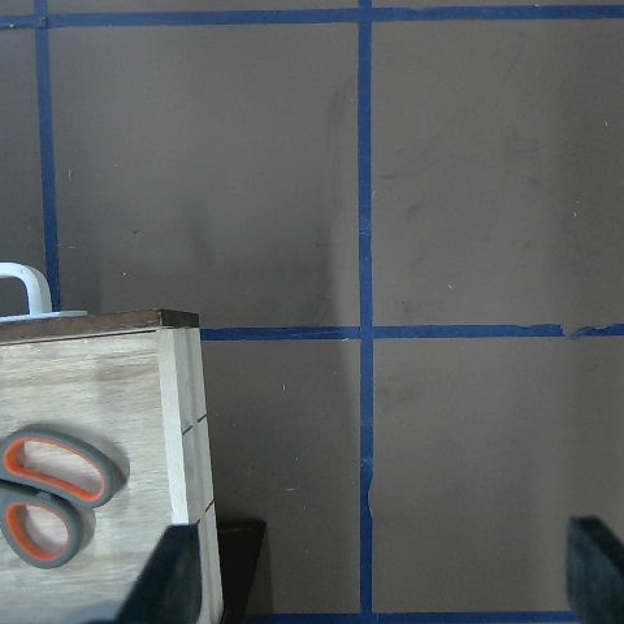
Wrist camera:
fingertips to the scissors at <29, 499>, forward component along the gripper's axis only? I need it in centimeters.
18.6 centimeters
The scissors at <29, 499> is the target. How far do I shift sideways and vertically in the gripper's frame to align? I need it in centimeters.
19.4 centimeters to the left; 7.2 centimeters down
